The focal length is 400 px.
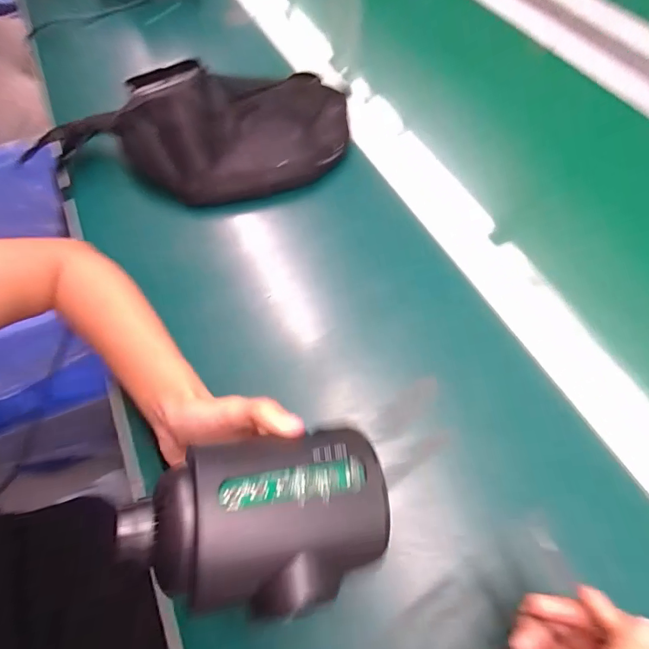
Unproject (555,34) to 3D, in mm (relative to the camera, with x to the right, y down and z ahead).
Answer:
(441, -554, 708)

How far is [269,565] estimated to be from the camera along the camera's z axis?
19.2cm

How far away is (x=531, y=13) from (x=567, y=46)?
0.376 ft

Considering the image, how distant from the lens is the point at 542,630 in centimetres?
23.1

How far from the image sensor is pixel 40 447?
0.88 meters

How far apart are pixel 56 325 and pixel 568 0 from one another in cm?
108.2

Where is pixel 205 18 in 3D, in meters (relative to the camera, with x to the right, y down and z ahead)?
(-0.204, -0.534, 0.666)

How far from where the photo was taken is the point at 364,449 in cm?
22.1

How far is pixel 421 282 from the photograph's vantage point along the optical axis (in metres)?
0.39

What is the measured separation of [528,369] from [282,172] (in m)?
0.33

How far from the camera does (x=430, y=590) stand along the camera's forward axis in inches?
11.01

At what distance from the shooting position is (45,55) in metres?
0.66

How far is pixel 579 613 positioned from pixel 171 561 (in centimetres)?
21.9

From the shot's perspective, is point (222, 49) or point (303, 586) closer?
point (303, 586)

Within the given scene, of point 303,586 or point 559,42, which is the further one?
point 559,42

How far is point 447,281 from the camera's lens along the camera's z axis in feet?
1.28

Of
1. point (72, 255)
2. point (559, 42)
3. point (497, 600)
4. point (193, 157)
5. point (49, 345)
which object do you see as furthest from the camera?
point (559, 42)

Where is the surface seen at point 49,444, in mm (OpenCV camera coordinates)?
(-578, 248, 880)

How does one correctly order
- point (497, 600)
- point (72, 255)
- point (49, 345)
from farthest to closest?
point (49, 345), point (72, 255), point (497, 600)

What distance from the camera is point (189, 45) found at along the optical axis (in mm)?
654

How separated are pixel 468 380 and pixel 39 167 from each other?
83.8cm

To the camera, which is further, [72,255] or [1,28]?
[1,28]

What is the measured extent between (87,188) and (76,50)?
14.90 inches
